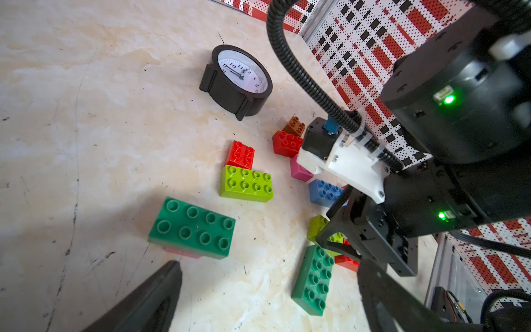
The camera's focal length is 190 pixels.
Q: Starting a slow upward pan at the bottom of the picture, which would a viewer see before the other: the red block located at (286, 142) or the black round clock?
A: the red block
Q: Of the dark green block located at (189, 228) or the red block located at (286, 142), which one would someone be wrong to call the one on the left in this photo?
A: the red block
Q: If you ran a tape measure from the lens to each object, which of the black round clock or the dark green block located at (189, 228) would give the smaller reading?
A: the dark green block
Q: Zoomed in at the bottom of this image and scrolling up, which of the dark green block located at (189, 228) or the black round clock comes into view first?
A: the dark green block
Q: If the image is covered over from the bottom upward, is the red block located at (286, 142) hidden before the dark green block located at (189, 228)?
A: no
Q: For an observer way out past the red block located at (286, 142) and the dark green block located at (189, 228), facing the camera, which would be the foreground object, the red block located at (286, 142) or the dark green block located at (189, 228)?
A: the red block
